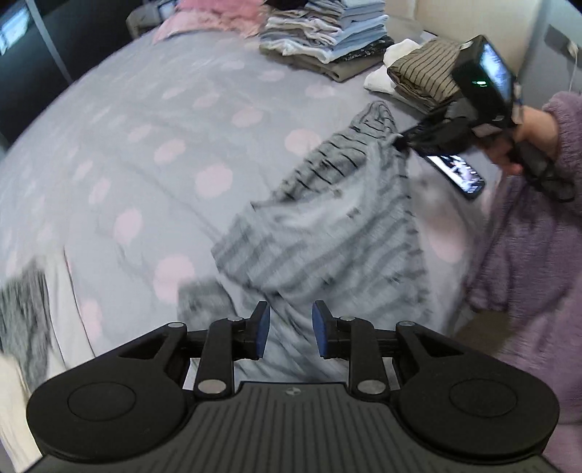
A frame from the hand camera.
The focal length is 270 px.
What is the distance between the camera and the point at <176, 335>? Roughly 8.6 centimeters.
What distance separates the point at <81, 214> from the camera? Roughly 43.0 centimeters.
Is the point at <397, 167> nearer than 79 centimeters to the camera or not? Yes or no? Yes.
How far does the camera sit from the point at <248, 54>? Roughly 63.7 centimeters.
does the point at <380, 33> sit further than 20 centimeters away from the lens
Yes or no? Yes.
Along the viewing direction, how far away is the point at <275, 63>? Roughly 59.1 centimeters.
